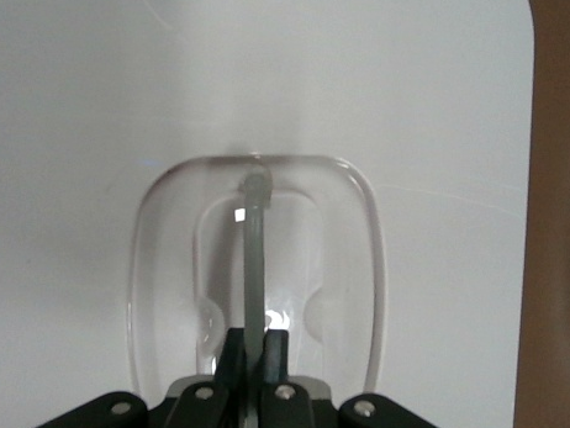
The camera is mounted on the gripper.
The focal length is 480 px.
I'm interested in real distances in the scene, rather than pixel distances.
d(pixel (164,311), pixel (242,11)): 11.4 centimeters
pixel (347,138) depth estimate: 18.6 centimeters
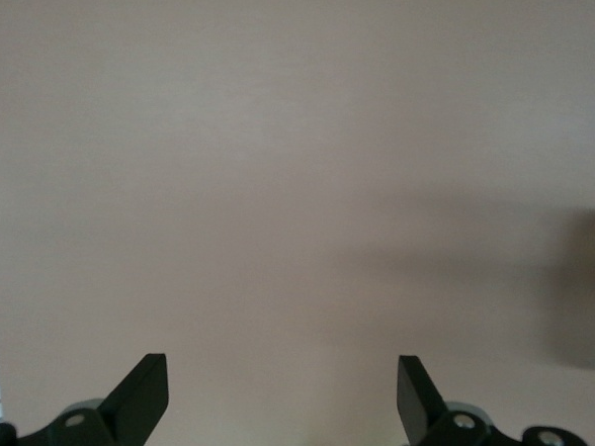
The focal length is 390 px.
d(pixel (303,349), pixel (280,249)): 17.9 centimeters
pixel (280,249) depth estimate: 63.8 centimeters
